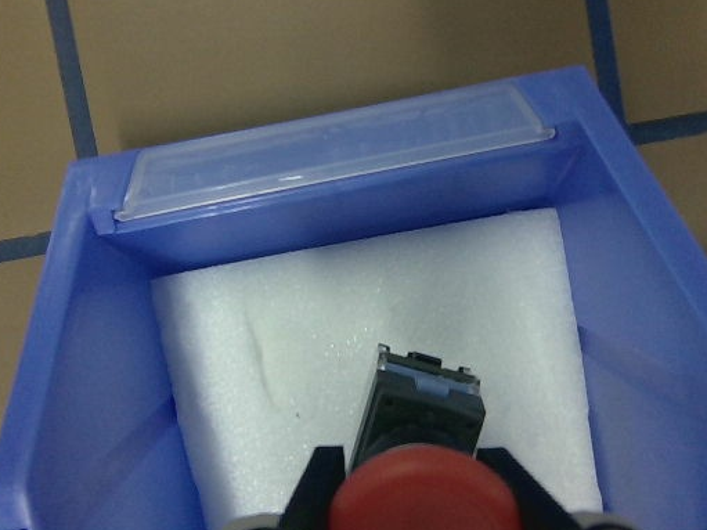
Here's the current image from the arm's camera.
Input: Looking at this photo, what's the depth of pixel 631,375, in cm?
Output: 22.6
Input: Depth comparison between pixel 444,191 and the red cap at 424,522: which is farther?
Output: pixel 444,191
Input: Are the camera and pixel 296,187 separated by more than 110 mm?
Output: Yes.
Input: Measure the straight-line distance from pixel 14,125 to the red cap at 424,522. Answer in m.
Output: 0.268
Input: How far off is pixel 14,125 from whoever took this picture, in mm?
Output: 297
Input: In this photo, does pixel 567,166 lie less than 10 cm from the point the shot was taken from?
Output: No.
